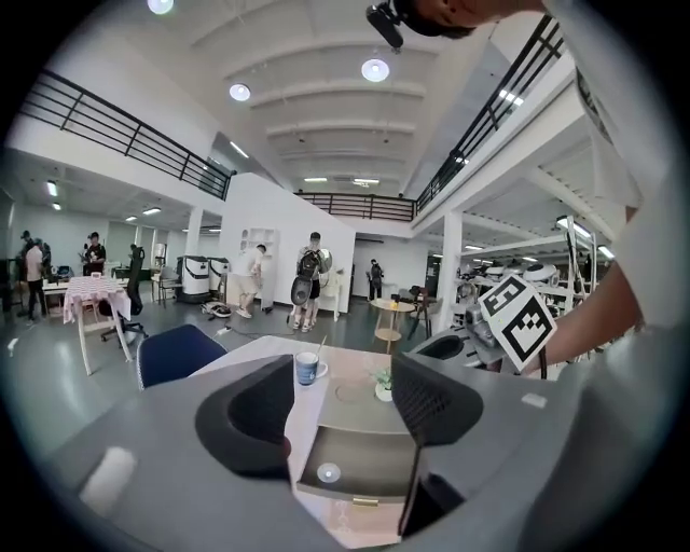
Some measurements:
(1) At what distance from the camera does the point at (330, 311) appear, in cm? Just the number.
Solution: 404
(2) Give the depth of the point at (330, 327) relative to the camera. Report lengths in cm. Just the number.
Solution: 302
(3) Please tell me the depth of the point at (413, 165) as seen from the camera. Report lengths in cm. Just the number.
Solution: 509
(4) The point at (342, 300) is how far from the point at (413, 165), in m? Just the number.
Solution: 5.45
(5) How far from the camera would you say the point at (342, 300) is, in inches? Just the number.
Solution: 151
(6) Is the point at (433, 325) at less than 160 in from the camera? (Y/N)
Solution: Y
